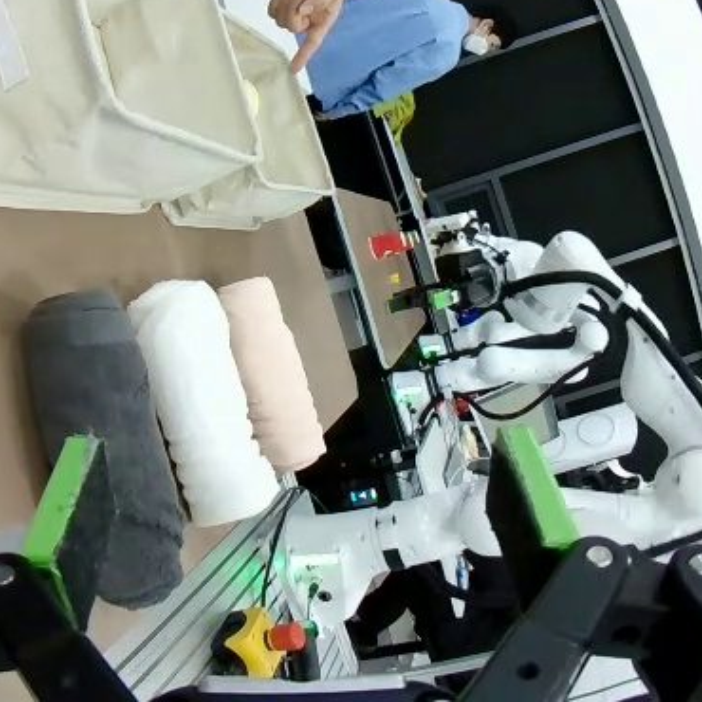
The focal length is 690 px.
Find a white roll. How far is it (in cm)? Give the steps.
Pixel: (181, 321)
Edges: (166, 281), (238, 518)
Size in the image = sqrt((238 - 166)**2 + (518 - 281)**2) = 248 px
True size ~ 20.7 cm
Depth = focal length * true size / size in the image = 690 * 20.7 / 248 = 57.6 cm
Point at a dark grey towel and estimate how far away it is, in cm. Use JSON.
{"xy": [88, 378], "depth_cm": 40.5}
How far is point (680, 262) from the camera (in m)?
4.13
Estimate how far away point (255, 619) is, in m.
0.80
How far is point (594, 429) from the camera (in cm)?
387.3
